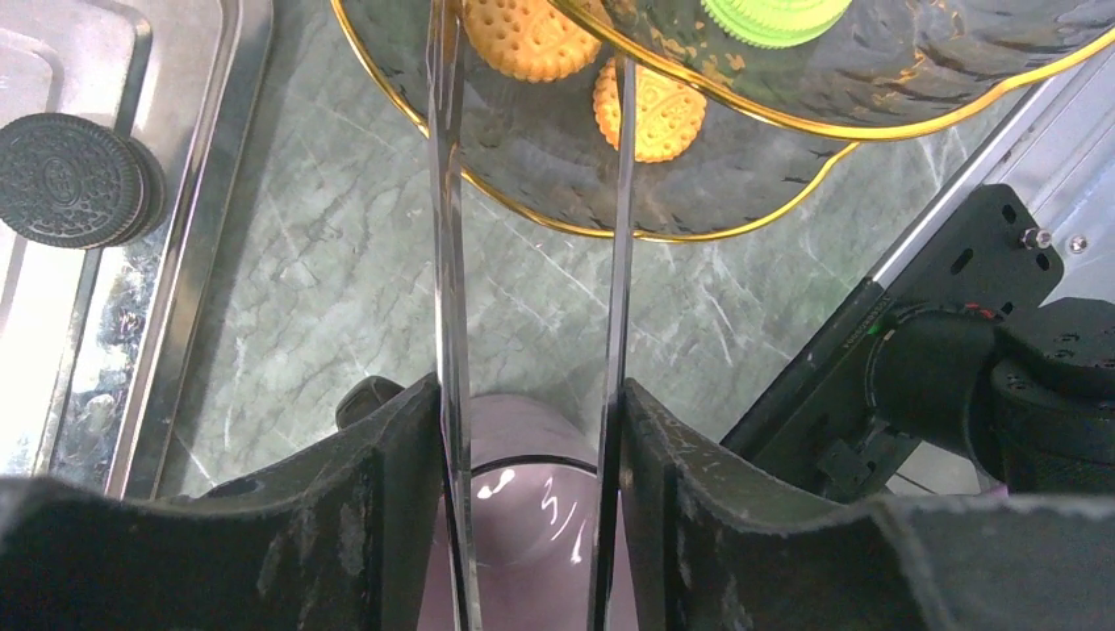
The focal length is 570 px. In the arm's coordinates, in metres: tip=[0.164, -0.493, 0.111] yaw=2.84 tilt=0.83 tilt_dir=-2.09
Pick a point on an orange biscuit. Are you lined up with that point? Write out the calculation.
Orange biscuit: pixel (671, 104)
Going straight down, the gripper lands at: (490, 339)
Offset right in the picture: about 0.073 m
Offset up in the picture: about 0.099 m
Picture right, in the arm's axes = (cos(yaw), sin(yaw)) = (cos(2.84), sin(2.84)) = (-0.955, 0.297)
Picture up, in the arm's axes = (-sin(yaw), cos(yaw)) = (-0.297, -0.955)
Move = offset right * picture right + offset up * picture up = 0.073 * (-0.955, 0.297) + 0.099 * (-0.297, -0.955) = (-0.099, -0.073) m
New position = tip + move = (0.164, -0.493) + (-0.099, -0.073) = (0.065, -0.566) m
Length of the move = sqrt((-0.099)^2 + (-0.073)^2) = 0.123 m
Lined up (within 0.02 m)? 0.123 >= 0.02, so no
